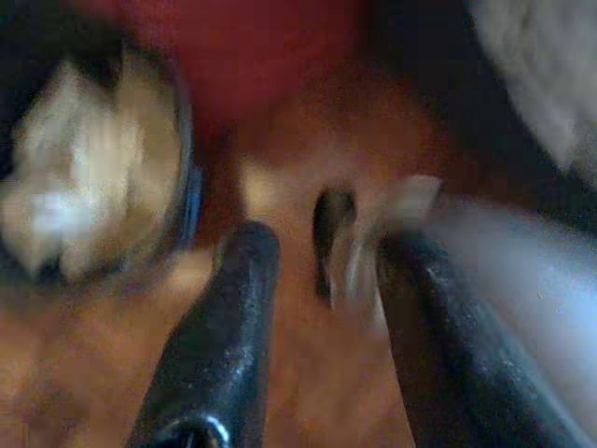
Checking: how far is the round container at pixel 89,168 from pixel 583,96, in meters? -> Approx. 0.546 m.
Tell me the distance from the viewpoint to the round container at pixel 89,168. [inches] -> Approx. 18.1 in.
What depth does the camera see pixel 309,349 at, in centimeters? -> Approx. 64.1 cm.
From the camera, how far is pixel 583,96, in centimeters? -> Approx. 35.2 cm.
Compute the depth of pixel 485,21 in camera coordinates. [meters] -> Approx. 0.378 m.
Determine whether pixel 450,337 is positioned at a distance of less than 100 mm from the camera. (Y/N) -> Y.
